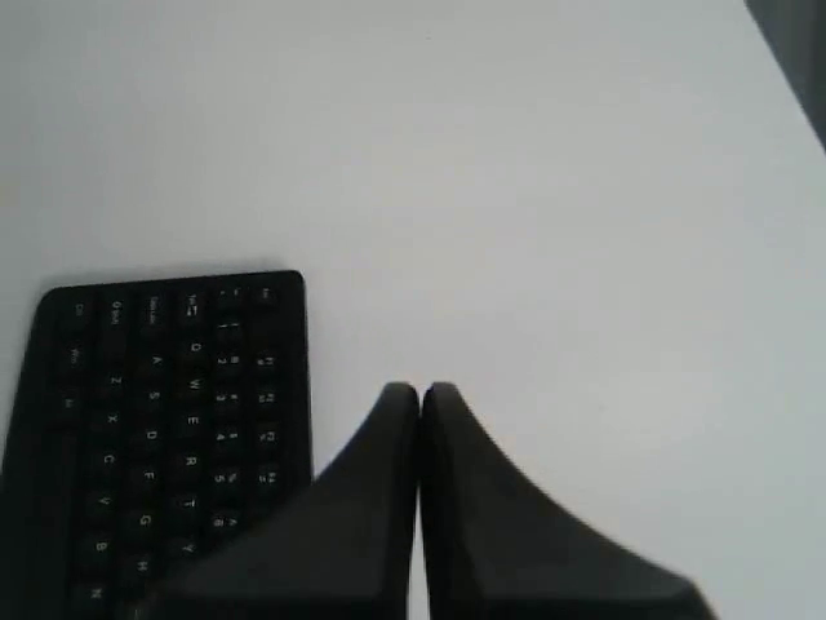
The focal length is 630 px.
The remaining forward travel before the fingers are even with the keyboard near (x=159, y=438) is 15.9 centimeters.
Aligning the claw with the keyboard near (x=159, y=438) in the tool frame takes 12.0 centimeters to the left and 10.1 centimeters down.
